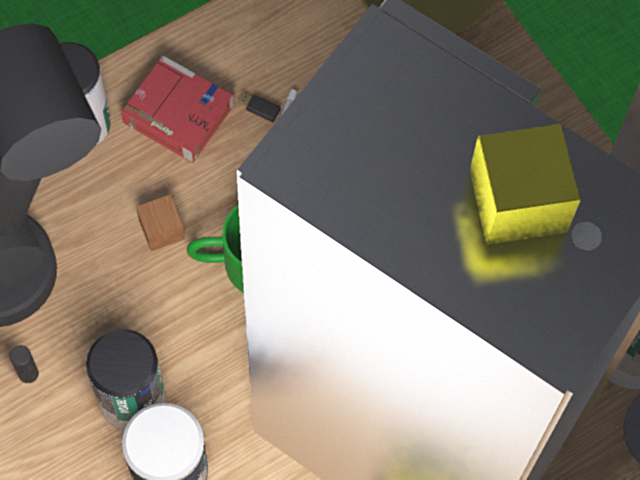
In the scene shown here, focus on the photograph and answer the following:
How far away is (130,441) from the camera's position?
1514 mm

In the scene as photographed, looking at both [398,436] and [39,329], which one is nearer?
[398,436]

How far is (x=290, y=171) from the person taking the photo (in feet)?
3.55

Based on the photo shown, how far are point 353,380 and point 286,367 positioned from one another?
0.10 metres

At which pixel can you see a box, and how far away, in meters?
(177, 109), 1.736 meters

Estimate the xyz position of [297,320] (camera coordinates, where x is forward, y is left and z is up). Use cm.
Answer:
(125.1, 1.7, -6.0)

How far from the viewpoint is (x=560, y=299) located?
1053mm

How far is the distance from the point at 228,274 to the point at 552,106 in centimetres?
39.6

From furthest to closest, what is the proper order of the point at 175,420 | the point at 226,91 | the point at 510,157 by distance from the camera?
the point at 226,91 → the point at 175,420 → the point at 510,157

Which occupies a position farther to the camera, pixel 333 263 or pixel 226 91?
pixel 226 91

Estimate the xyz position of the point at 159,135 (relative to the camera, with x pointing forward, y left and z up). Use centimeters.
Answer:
(172.9, 16.7, 10.9)

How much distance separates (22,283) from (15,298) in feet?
0.06

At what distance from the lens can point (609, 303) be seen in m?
1.05

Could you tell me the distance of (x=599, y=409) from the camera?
5.413ft

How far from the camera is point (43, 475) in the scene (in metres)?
1.61

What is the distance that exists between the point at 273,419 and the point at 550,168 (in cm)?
58.6

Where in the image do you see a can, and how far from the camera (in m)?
(165, 445), 1.513 m

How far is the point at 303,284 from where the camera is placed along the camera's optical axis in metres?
1.17

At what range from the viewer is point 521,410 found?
1.10 meters
